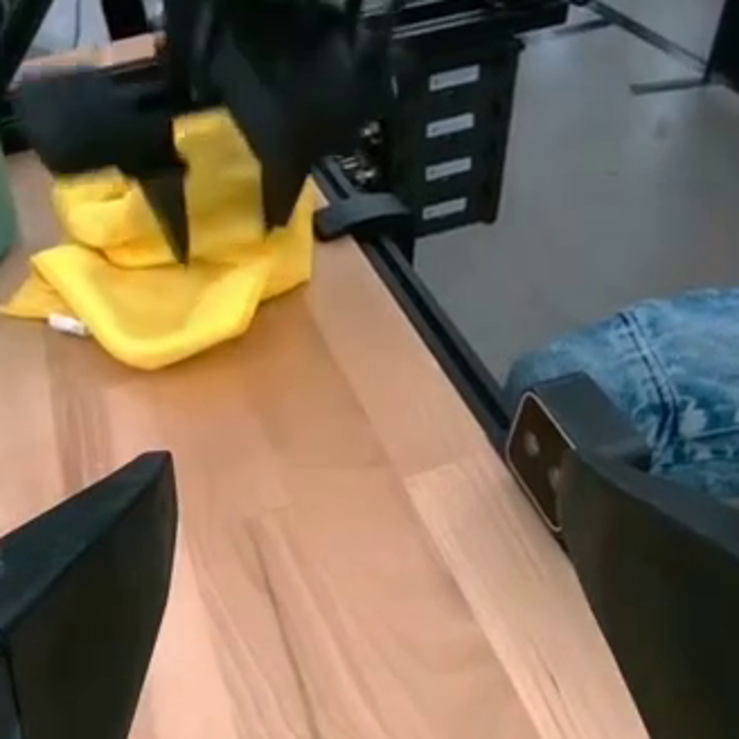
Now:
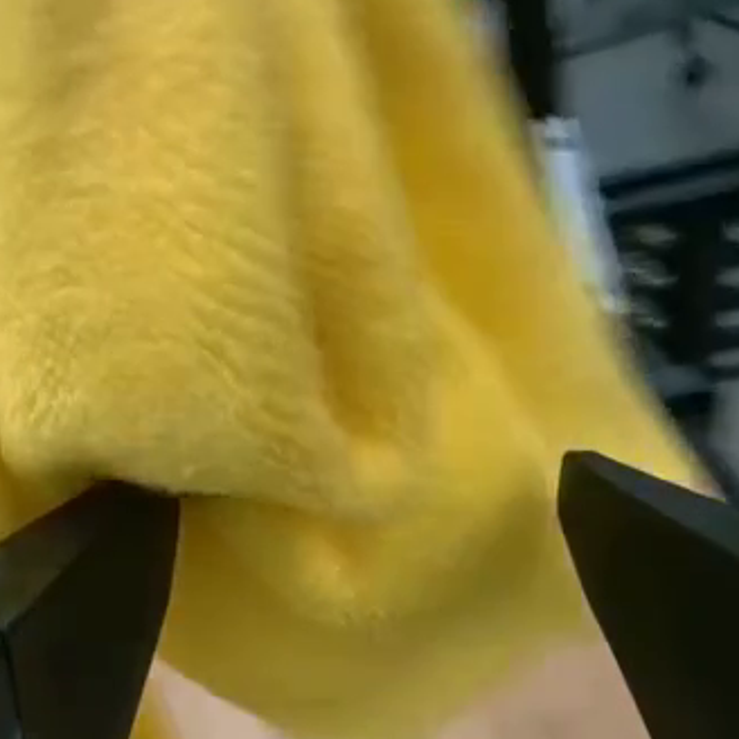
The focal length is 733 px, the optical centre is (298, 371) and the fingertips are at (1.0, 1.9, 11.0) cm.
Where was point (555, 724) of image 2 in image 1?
[256, 522]
